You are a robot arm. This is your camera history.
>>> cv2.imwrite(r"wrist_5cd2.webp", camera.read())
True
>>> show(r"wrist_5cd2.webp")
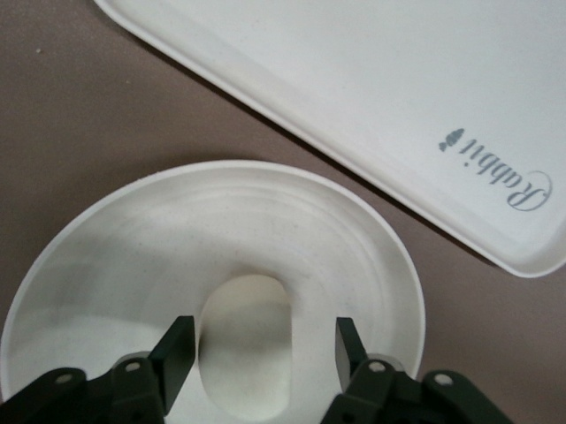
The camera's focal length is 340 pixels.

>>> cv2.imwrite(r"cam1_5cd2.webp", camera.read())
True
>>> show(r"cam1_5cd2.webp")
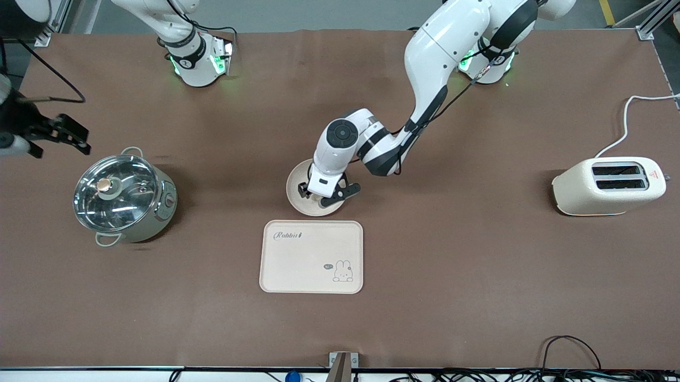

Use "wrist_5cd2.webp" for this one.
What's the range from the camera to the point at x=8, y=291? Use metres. around 0.157 m
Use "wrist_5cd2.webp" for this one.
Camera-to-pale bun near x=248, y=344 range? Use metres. around 0.151 m
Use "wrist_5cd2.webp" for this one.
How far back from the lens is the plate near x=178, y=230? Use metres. around 0.159 m
